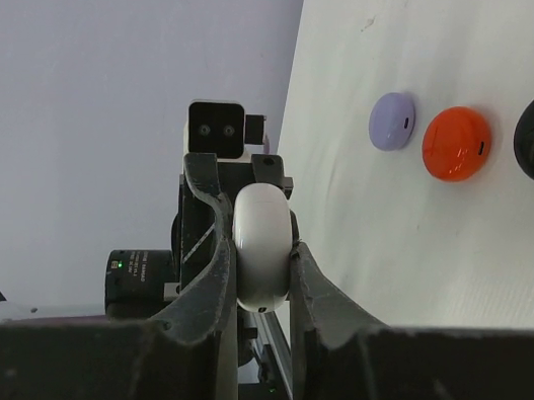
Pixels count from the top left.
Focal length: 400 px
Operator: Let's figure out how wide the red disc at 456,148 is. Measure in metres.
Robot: Approximately 0.044 metres.
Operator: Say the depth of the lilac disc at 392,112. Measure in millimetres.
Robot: Approximately 319 millimetres.
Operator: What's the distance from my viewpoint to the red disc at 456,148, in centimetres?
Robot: Approximately 24.5 centimetres.
